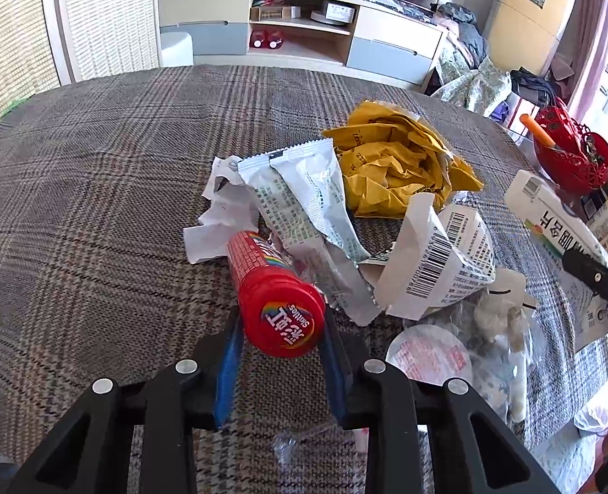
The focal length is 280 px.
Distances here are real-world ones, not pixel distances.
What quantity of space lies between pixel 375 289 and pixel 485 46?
195.6cm

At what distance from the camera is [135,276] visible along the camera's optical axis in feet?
0.543

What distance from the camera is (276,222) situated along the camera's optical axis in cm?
16.3

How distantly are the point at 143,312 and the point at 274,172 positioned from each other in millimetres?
120

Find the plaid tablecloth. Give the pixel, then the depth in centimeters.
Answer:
(98,222), 18.2 centimeters

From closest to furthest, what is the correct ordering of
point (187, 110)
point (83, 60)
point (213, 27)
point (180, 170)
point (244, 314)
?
1. point (244, 314)
2. point (180, 170)
3. point (187, 110)
4. point (83, 60)
5. point (213, 27)

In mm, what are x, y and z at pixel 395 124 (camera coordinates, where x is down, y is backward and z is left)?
(-89, -186, -69)

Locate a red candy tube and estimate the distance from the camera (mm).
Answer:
[276, 287], 97 mm

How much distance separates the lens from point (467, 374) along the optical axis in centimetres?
14.7

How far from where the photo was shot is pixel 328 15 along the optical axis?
1.022m

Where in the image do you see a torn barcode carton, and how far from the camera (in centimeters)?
(432,259), 12.4 centimeters

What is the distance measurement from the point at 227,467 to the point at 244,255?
118 mm

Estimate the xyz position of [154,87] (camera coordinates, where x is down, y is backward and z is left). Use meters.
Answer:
(-0.226, -0.309, 0.206)

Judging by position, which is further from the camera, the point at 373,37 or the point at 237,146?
the point at 373,37

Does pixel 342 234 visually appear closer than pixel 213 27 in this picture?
Yes

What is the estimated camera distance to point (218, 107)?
0.289 meters

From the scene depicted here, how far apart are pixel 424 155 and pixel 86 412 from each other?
0.795 feet

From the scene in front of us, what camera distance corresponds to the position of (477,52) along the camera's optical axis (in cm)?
115.5

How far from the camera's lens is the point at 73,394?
11.2 cm

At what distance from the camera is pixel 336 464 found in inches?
4.89

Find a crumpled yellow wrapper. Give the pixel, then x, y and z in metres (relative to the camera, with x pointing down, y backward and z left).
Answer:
(396, 162), at (-0.061, -0.193, -0.068)
